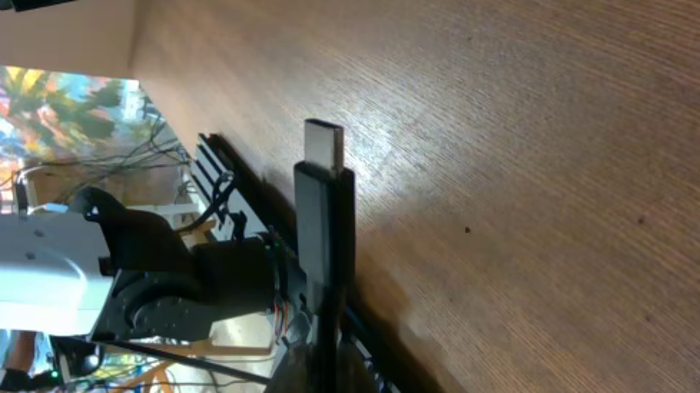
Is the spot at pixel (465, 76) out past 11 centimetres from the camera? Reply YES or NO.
YES
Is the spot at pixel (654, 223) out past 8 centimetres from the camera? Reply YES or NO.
YES
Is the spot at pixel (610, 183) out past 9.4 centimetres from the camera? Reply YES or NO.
YES
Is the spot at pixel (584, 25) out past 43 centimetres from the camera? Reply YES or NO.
NO
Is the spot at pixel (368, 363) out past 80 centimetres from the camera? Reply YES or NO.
NO
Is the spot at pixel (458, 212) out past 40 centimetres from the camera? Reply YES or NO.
NO
